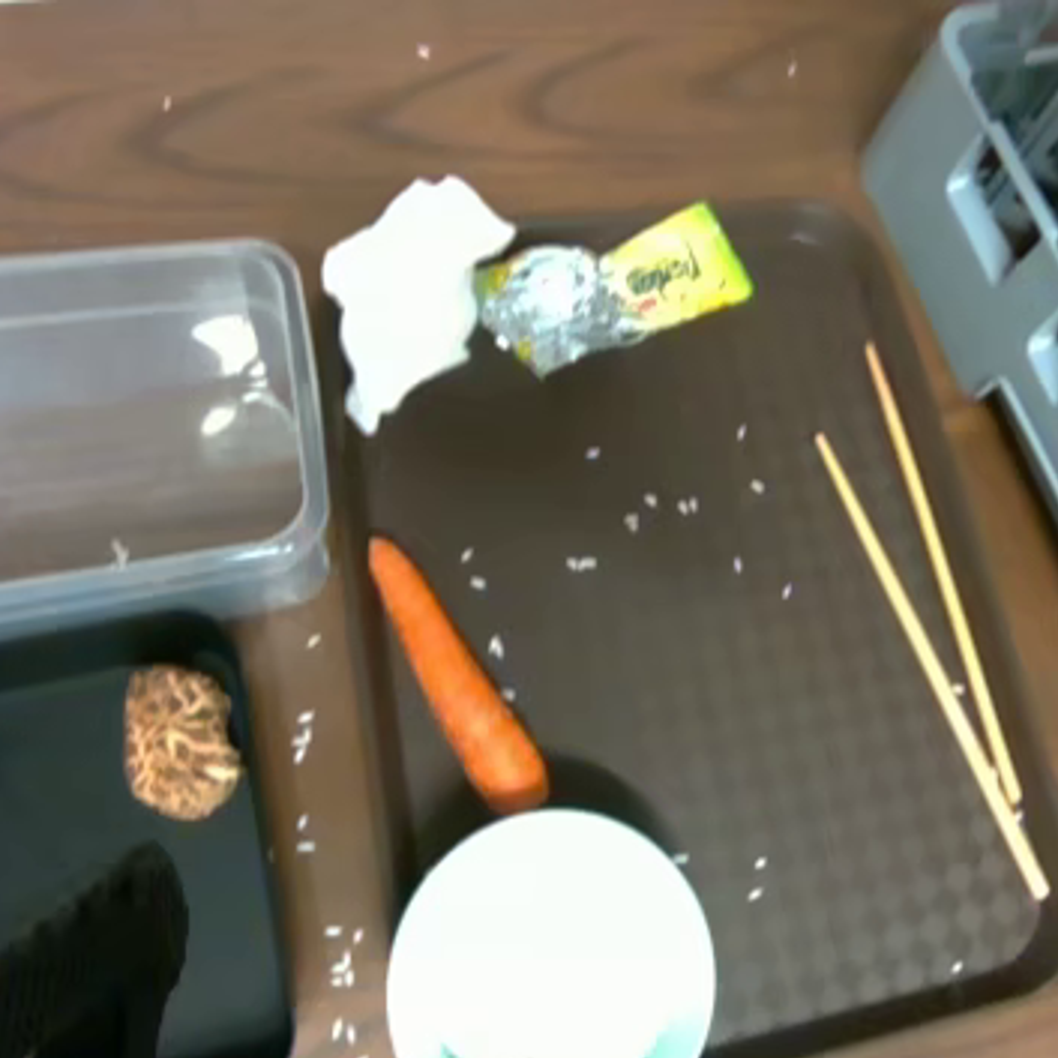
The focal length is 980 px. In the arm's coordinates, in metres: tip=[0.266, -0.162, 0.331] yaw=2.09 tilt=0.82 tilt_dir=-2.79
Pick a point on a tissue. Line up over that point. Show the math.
Tissue: at (397, 271)
Where the gripper would land: (494, 894)
Offset right in the picture ≈ -0.063 m
Offset up in the picture ≈ 0.277 m
Picture right, in the arm's axes = (cos(yaw), sin(yaw)) = (cos(2.09), sin(2.09)) = (-0.496, 0.868)
Picture up, in the arm's axes = (-sin(yaw), cos(yaw)) = (-0.868, -0.496)
Move = offset right · picture right + offset up · picture up = -0.063 · (-0.496, 0.868) + 0.277 · (-0.868, -0.496) = (-0.209, -0.192) m
Target = tip + move = (0.266, -0.162) + (-0.209, -0.192) = (0.057, -0.354) m
Distance to move = √((-0.209)² + (-0.192)²) = 0.284 m
Lined up already (within 0.02 m)? 0.284 ≥ 0.02, so no
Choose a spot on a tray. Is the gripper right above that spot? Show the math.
Tray: at (735, 720)
Where the gripper would land: (494, 894)
Offset right in the picture ≈ 0.106 m
Offset up in the picture ≈ 0.077 m
Picture right, in the arm's axes = (cos(yaw), sin(yaw)) = (cos(2.09), sin(2.09)) = (-0.496, 0.868)
Picture up, in the arm's axes = (-sin(yaw), cos(yaw)) = (-0.868, -0.496)
Move = offset right · picture right + offset up · picture up = 0.106 · (-0.496, 0.868) + 0.077 · (-0.868, -0.496) = (-0.119, 0.054) m
Target = tip + move = (0.266, -0.162) + (-0.119, 0.054) = (0.147, -0.108) m
Distance to move = √((-0.119)² + 0.054²) = 0.131 m
Lined up (within 0.02 m)? 0.131 ≥ 0.02, so no
